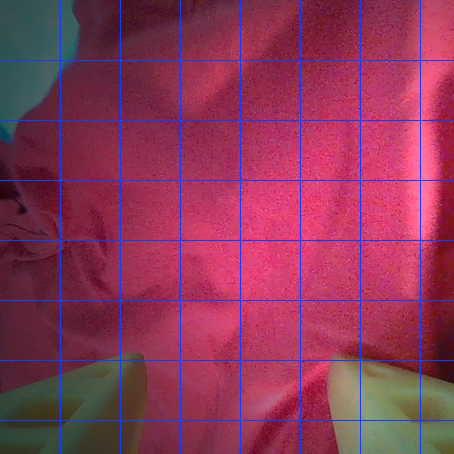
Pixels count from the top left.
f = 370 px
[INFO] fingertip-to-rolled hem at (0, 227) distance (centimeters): 20.5
